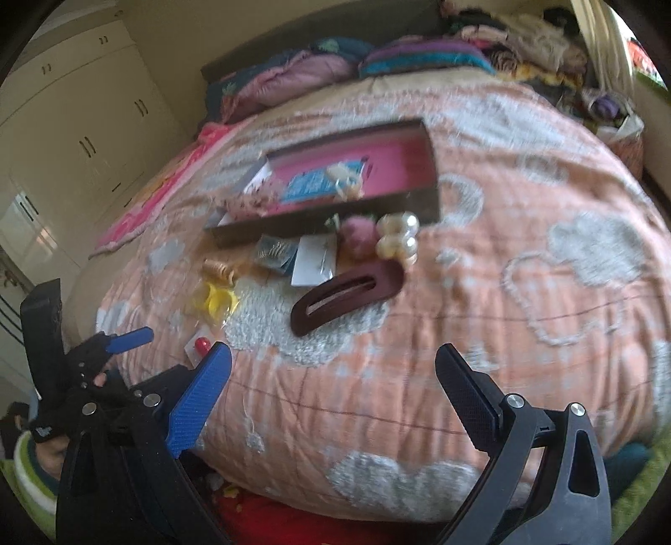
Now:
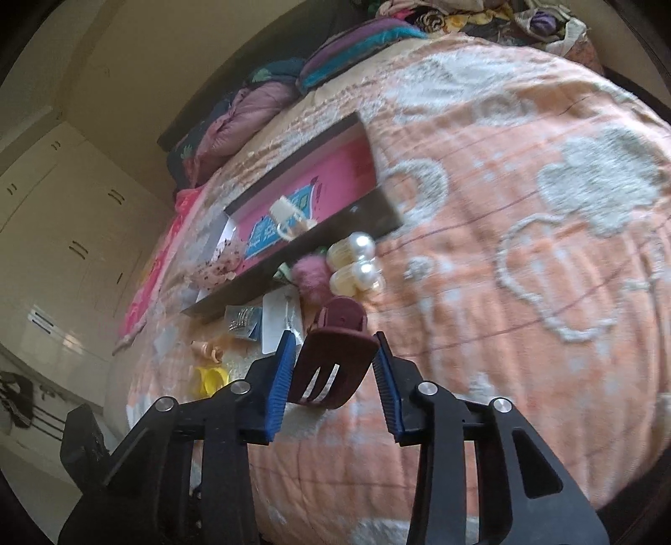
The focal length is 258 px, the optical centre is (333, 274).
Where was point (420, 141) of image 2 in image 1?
[468, 164]
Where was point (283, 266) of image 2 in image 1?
[336, 217]
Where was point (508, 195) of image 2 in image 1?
[524, 231]
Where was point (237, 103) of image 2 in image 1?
[295, 62]
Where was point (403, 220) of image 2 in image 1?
[442, 218]
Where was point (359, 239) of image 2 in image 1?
[409, 219]
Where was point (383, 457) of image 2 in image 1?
[387, 393]
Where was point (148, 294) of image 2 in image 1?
[150, 209]
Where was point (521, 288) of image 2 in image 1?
[517, 295]
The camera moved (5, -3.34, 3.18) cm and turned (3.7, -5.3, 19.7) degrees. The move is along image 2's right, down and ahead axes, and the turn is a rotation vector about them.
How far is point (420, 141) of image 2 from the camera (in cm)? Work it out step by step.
In image 1: (468, 164)
Lens distortion: too large to triangulate
Depth: about 23.7 cm
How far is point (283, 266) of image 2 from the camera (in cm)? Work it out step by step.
In image 1: (336, 217)
Lens distortion: small
Without the rotation = (336, 217) rotated by (-3.7, 5.3, -19.7) degrees = (343, 232)
Disparity in x = 343 - 283 = 60 px
Pixels from centre = 343 - 333 = 10 px
Depth = (focal length * move right - pixels from centre * move ahead) / disparity = (258 * 5 - 10 * 3.18) / 60 = (1290 - 31.8) / 60 = 1258.2 / 60 = 21.0 cm
